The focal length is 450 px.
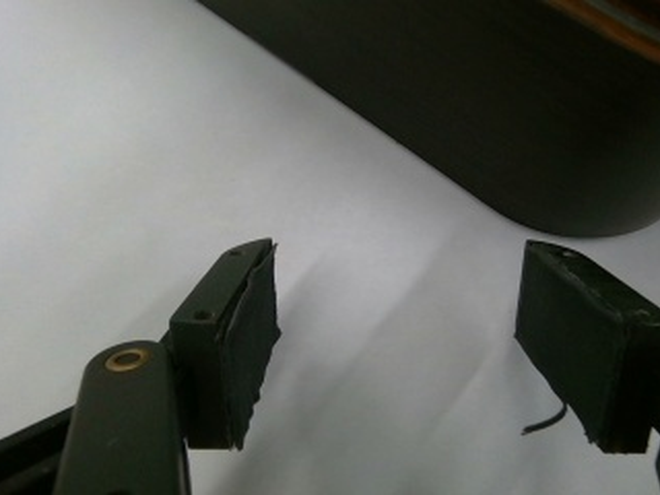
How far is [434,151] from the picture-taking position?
127mm

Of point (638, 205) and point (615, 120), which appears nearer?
point (615, 120)

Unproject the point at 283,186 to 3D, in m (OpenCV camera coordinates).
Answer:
(-0.013, -0.018, 0.133)

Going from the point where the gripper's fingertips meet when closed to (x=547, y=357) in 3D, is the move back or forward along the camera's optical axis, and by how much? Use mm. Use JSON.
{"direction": "back", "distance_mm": 27}

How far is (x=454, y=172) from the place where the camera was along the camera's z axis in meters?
0.127

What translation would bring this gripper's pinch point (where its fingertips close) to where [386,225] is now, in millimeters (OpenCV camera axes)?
(-1, -13, 17)

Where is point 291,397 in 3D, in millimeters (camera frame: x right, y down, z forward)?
(-9, 37, 112)

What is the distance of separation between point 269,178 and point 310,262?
0.097 feet

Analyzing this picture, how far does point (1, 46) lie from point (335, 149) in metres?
0.117

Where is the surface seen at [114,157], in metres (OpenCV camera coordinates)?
(-0.064, -0.027, 0.137)

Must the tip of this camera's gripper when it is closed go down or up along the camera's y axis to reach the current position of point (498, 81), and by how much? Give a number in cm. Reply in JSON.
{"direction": "up", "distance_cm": 4.2}

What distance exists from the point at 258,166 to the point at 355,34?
0.153ft

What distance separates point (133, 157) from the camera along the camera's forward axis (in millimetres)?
137

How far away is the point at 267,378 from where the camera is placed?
113 mm

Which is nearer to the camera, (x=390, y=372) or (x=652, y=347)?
(x=652, y=347)

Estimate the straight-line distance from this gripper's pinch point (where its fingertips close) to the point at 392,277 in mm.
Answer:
11

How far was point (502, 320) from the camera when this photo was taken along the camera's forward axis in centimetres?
11.8

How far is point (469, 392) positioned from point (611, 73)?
7.8cm

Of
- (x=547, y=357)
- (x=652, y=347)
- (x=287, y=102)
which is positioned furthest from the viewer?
(x=287, y=102)

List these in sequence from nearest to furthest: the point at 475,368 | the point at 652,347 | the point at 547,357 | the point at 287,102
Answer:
the point at 652,347 < the point at 547,357 < the point at 475,368 < the point at 287,102

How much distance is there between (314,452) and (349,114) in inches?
3.89

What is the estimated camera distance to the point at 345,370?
11.4cm

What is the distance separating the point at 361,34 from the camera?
4.49 inches

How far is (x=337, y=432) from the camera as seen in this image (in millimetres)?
108

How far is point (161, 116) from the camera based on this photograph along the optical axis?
0.469 feet

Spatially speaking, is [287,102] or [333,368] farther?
[287,102]

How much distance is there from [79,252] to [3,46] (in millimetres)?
83
